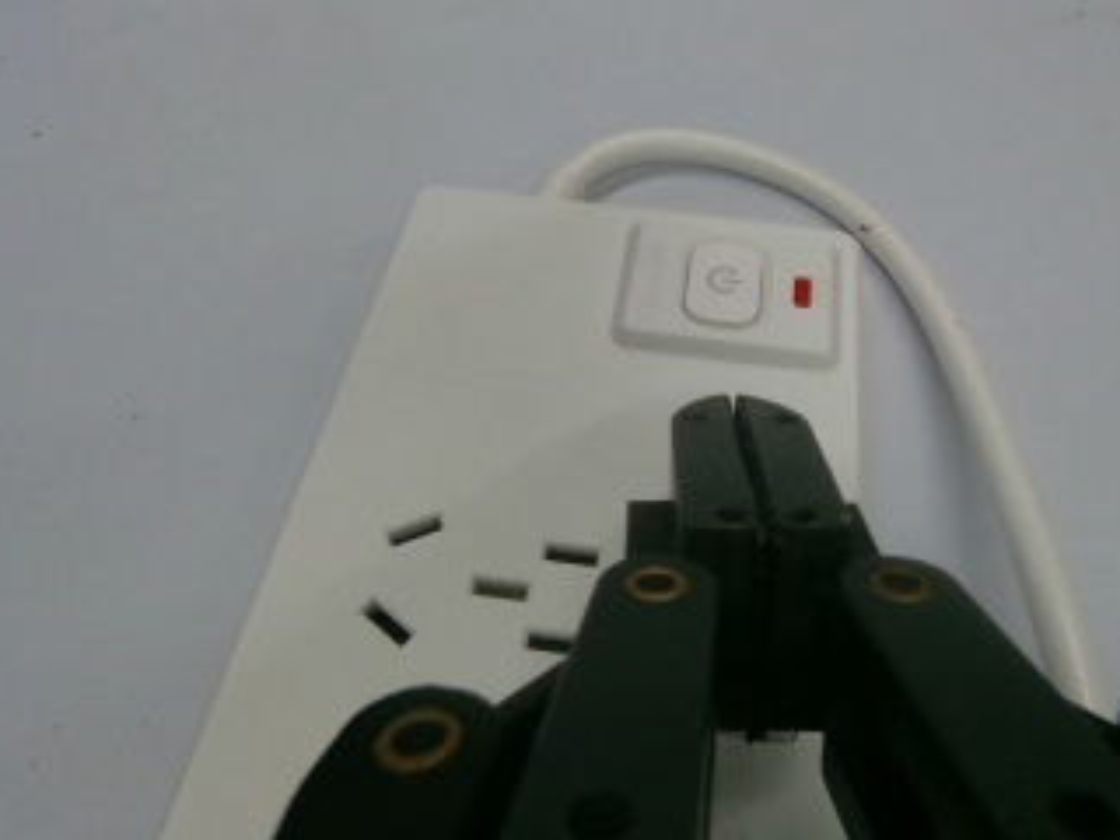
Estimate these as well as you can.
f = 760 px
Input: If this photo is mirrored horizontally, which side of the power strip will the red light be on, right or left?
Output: left
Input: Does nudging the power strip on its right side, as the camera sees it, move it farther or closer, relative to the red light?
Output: farther
